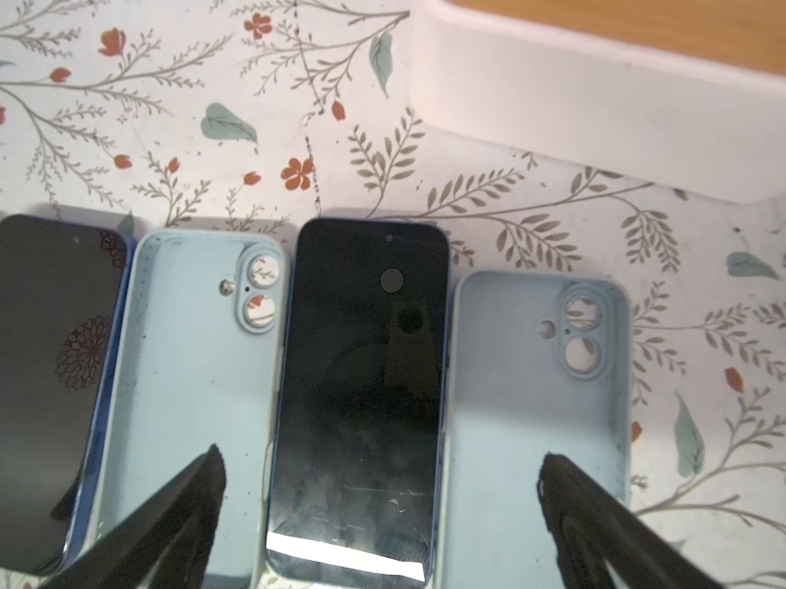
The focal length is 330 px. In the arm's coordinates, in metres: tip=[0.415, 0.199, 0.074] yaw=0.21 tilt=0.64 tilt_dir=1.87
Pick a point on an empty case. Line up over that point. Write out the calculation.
Empty case: at (191, 387)
Spot straight below the gripper: (393, 430)
Gap right in the picture: about -0.096 m
Gap up in the picture: about 0.015 m
Picture right, in the arm's axes = (cos(yaw), sin(yaw)) = (cos(0.21), sin(0.21)) = (0.978, 0.208)
Picture up, in the arm's axes = (-sin(yaw), cos(yaw)) = (-0.208, 0.978)
Move = gap right * picture right + gap up * picture up = -0.096 * (0.978, 0.208) + 0.015 * (-0.208, 0.978) = (-0.097, -0.005) m
New position = tip + move = (0.415, 0.199) + (-0.097, -0.005) = (0.318, 0.194) m
Distance to move = sqrt((-0.097)^2 + (-0.005)^2) = 0.097 m
Lined up before the move (within 0.02 m)? 0.097 >= 0.02, so no
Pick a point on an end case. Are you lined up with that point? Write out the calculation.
End case: at (527, 418)
Spot straight below the gripper: (393, 430)
Gap right in the picture: about 0.060 m
Gap up in the picture: about 0.006 m
Picture right, in the arm's axes = (cos(yaw), sin(yaw)) = (cos(0.21), sin(0.21)) = (0.978, 0.208)
Picture up, in the arm's axes = (-sin(yaw), cos(yaw)) = (-0.208, 0.978)
Move = gap right * picture right + gap up * picture up = 0.060 * (0.978, 0.208) + 0.006 * (-0.208, 0.978) = (0.057, 0.018) m
New position = tip + move = (0.415, 0.199) + (0.057, 0.018) = (0.472, 0.217) m
Distance to move = sqrt(0.057^2 + 0.018^2) = 0.060 m
Lined up (within 0.02 m)? 0.060 >= 0.02, so no
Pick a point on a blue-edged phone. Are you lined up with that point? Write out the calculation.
Blue-edged phone: at (364, 356)
Spot straight below the gripper: (393, 430)
Gap right in the picture: about -0.013 m
Gap up in the picture: about 0.030 m
Picture right, in the arm's axes = (cos(yaw), sin(yaw)) = (cos(0.21), sin(0.21)) = (0.978, 0.208)
Picture up, in the arm's axes = (-sin(yaw), cos(yaw)) = (-0.208, 0.978)
Move = gap right * picture right + gap up * picture up = -0.013 * (0.978, 0.208) + 0.030 * (-0.208, 0.978) = (-0.019, 0.027) m
New position = tip + move = (0.415, 0.199) + (-0.019, 0.027) = (0.396, 0.226) m
Distance to move = sqrt((-0.019)^2 + 0.027^2) = 0.033 m
Lined up (within 0.02 m)? 0.033 >= 0.02, so no
